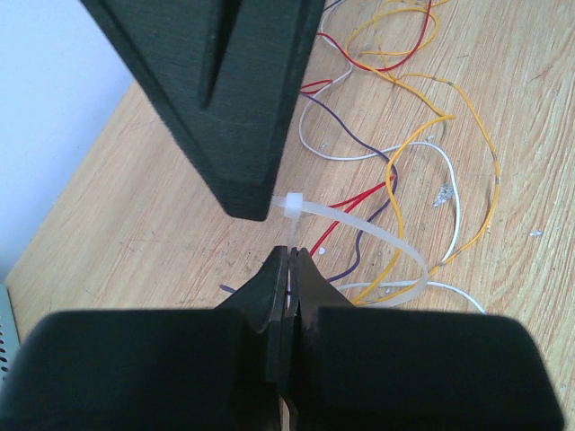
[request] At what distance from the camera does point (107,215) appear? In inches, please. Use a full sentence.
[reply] Point (107,215) appears at a camera distance of 16.5 in.
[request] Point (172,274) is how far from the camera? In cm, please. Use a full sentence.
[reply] From the lens, point (172,274) is about 31.0 cm away.
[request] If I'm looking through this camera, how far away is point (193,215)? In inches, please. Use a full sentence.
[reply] The distance between the lens and point (193,215) is 13.1 in.
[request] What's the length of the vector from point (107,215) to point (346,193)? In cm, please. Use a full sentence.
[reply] Measured point to point, point (107,215) and point (346,193) are 30.7 cm apart.
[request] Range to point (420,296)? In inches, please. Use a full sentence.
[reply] Measured from the camera, point (420,296) is 7.6 in away.
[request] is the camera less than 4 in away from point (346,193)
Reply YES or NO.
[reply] NO
